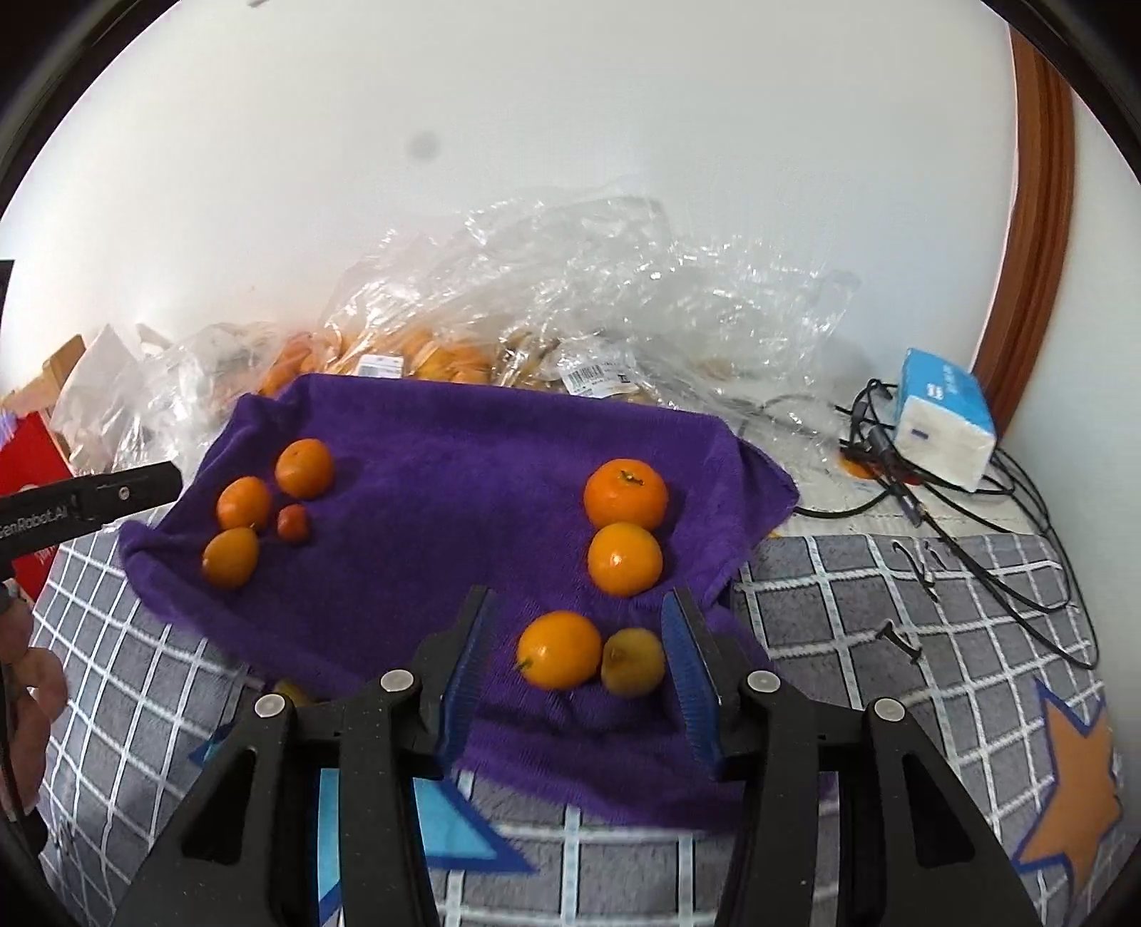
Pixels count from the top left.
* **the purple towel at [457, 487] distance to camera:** 10.1 inches
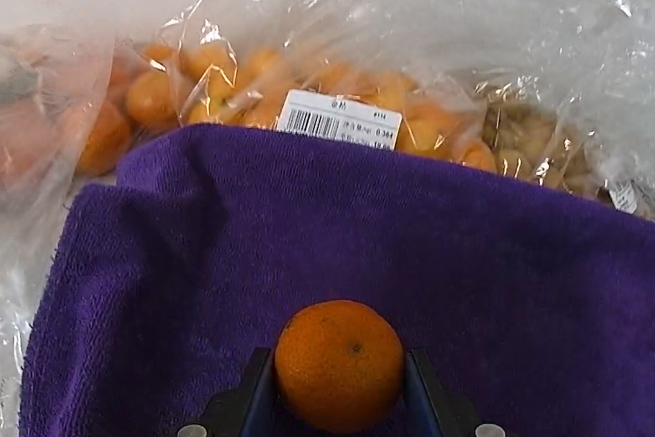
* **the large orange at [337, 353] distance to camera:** 4.1 inches
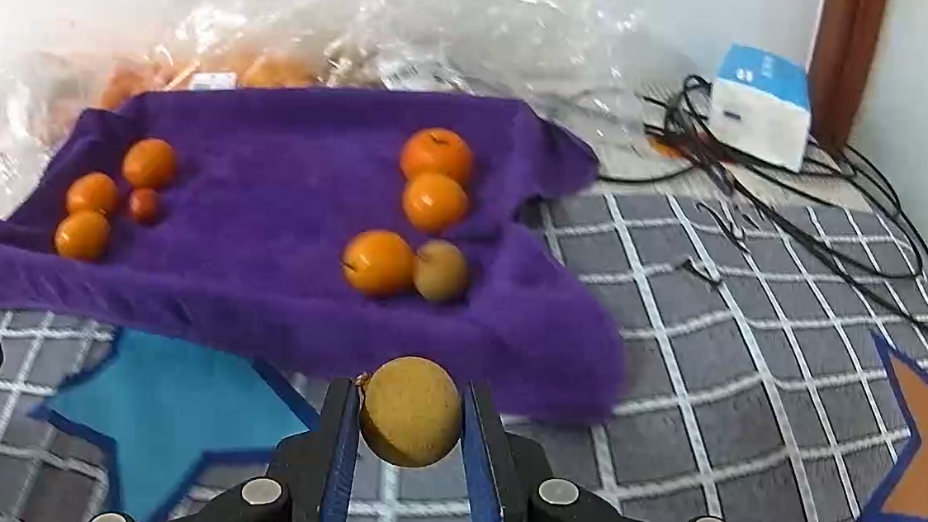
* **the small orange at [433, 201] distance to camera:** 10.5 inches
